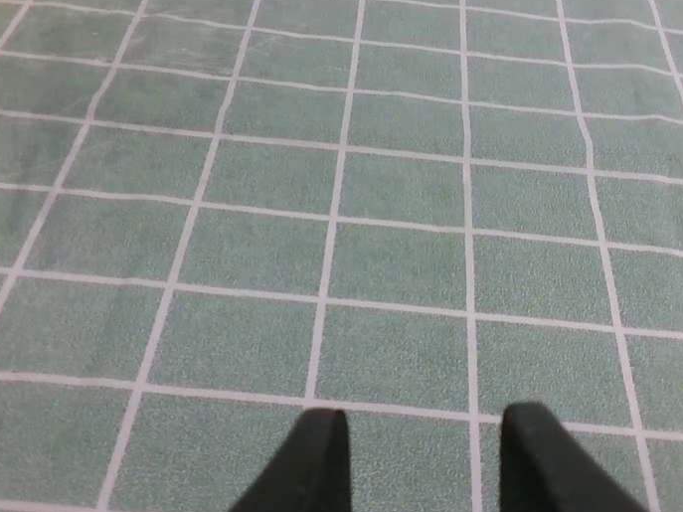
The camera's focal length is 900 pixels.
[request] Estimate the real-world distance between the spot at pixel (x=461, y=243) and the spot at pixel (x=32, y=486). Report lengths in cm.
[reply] Somewhere around 15.8 centimetres.
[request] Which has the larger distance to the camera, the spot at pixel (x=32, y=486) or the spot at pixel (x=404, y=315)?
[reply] The spot at pixel (x=404, y=315) is the farther one.
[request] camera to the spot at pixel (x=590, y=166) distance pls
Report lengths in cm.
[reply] The depth is 35.3 centimetres.
